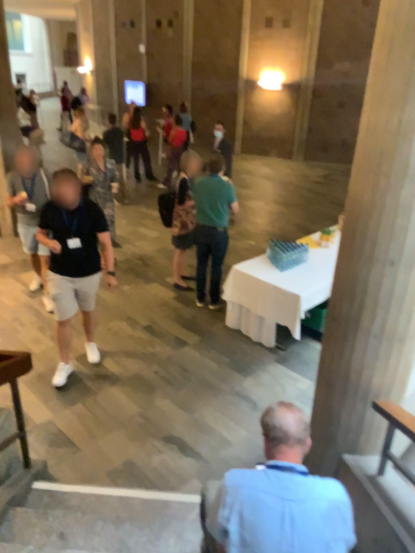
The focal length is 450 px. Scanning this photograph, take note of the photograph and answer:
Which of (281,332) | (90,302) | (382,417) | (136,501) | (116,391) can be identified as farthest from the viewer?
(281,332)

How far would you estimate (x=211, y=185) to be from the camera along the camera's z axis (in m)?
4.83

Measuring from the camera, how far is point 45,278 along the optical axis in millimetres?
3943

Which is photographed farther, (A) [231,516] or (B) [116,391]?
(B) [116,391]

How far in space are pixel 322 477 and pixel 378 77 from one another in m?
2.08

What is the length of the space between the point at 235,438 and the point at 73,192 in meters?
2.38

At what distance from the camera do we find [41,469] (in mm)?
2996

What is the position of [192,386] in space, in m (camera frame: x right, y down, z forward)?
(-0.13, 1.03, 3.99)

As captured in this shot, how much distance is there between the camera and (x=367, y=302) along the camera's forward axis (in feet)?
7.83

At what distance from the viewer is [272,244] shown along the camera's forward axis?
4906 mm

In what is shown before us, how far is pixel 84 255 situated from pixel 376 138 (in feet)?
8.58

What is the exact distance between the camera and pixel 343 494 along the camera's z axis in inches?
70.8

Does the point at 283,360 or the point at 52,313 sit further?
the point at 283,360

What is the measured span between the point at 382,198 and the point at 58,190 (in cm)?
268

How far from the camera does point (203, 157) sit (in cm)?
491

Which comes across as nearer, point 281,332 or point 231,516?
point 231,516

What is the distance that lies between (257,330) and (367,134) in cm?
287

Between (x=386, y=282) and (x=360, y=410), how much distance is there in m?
0.83

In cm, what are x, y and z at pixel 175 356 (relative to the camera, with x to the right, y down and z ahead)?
(-31, 83, 437)

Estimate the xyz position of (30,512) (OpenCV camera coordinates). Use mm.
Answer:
(-1000, 1369, 2559)

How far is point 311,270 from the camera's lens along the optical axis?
469cm

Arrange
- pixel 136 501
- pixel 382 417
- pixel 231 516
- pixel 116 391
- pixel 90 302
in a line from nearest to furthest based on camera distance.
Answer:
pixel 231 516, pixel 382 417, pixel 136 501, pixel 116 391, pixel 90 302

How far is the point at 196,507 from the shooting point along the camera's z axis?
104 inches
